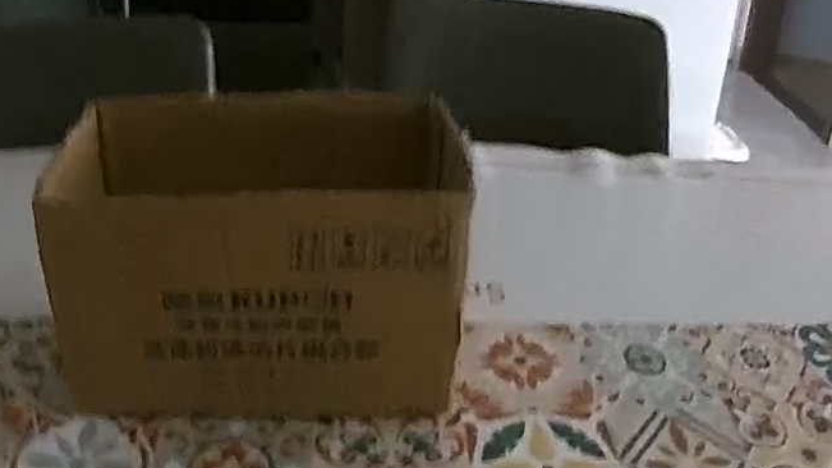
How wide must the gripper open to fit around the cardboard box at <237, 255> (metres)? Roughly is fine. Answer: About 0.23 metres
